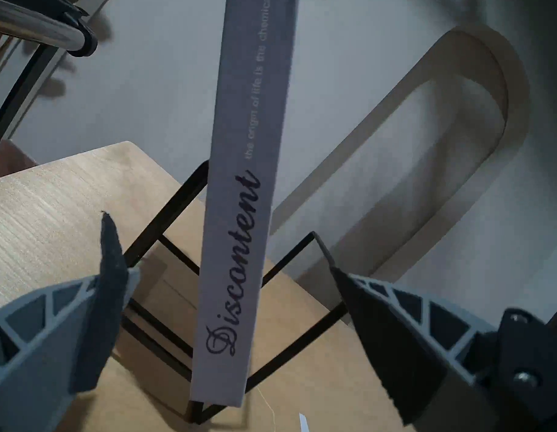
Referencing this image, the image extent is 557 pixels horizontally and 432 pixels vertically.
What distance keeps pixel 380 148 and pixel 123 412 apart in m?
1.66

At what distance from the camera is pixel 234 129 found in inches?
4.63

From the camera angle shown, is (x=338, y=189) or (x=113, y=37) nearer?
(x=113, y=37)

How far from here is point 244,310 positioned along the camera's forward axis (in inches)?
5.60

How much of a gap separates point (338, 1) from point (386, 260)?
1407 mm

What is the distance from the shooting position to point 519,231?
1.72 meters

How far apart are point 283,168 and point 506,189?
1274 mm

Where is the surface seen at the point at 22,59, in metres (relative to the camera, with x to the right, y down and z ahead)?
(-1.142, -0.699, 1.026)

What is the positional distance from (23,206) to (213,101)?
133.2 cm

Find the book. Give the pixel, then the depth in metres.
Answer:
(248, 159), 0.122 metres

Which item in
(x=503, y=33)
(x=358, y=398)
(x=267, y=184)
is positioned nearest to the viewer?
(x=267, y=184)

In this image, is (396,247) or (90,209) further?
(396,247)

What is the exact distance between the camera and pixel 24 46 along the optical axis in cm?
100.6

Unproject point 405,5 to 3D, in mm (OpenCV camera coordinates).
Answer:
(595, -931, 1212)

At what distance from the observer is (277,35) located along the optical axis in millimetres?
108

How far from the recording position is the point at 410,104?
156.1 cm

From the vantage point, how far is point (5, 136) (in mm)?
1247

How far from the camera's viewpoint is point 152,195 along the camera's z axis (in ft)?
1.33

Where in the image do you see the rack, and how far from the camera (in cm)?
(177, 205), 15.5 cm
